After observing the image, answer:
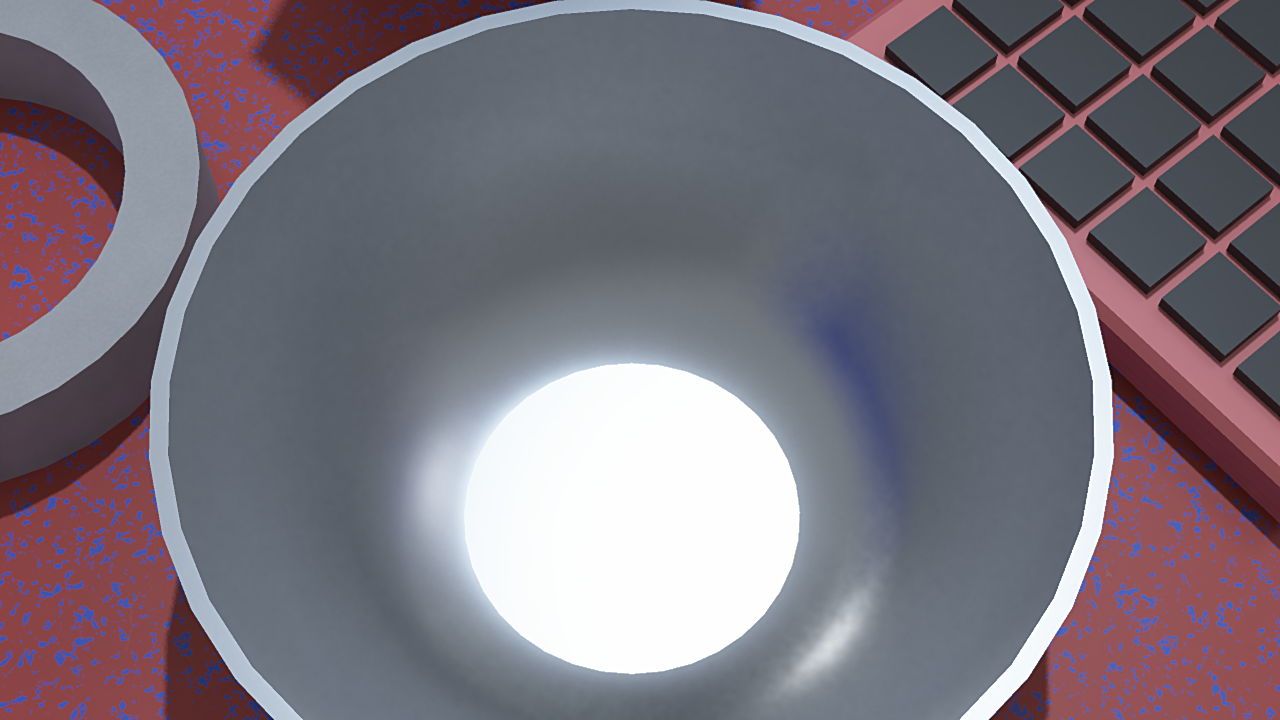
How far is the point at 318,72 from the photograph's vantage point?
1.374ft

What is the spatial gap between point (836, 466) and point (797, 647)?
0.037 metres

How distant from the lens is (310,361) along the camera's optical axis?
358 millimetres

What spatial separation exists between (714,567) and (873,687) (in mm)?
41

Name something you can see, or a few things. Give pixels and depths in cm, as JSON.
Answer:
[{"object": "bowl", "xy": [631, 387], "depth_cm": 38.0}]

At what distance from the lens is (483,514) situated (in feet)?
1.208

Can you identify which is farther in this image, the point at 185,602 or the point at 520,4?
the point at 520,4

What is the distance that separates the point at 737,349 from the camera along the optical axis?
382 mm

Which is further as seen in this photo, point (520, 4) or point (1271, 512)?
point (520, 4)

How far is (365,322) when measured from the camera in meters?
0.367

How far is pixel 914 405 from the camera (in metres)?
0.364

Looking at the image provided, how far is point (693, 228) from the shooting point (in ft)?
1.250

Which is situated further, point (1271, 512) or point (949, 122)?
point (1271, 512)

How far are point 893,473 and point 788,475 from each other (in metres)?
0.020

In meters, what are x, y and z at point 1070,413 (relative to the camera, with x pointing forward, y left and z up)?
(0.328, -0.071, -0.009)

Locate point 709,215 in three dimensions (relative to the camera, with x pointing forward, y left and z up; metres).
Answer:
(0.379, -0.013, 0.028)

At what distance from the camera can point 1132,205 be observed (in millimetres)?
384

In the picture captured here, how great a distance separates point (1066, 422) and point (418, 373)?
0.398 ft
